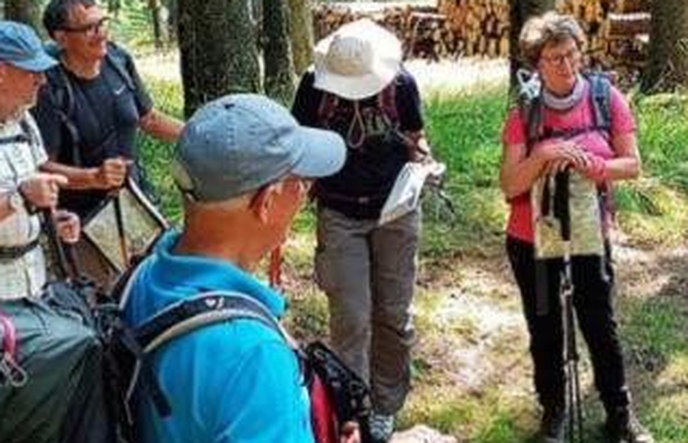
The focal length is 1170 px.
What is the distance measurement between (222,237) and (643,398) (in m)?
4.98

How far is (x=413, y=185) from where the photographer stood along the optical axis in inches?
221

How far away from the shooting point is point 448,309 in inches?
301

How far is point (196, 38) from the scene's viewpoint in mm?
7868

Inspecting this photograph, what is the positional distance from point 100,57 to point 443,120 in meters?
5.96

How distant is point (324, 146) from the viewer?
96.2 inches

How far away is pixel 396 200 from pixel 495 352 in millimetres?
2015

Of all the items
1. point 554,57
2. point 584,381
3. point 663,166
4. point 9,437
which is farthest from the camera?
point 663,166

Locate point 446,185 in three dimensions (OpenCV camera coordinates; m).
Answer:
(0.79, -0.28, 9.17)

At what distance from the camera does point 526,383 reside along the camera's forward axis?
6.92 m

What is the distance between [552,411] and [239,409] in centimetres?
431

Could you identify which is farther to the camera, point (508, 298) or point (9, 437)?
point (508, 298)

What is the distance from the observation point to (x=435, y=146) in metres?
10.1

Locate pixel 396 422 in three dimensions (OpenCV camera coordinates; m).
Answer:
(0.29, 1.11, 6.40)

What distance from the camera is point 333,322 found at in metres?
5.76

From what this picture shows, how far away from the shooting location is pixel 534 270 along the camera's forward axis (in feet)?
19.1

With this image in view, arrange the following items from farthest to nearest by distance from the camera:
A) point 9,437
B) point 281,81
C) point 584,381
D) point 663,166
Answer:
point 281,81 > point 663,166 > point 584,381 > point 9,437

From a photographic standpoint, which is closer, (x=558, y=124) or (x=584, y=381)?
(x=558, y=124)

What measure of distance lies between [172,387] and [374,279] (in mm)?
3730

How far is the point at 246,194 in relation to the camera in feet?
7.46

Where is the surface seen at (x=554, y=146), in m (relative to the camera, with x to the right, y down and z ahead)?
(0.97, -0.34, 5.49)

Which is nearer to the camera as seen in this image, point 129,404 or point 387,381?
point 129,404

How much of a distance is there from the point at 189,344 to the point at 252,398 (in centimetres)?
16
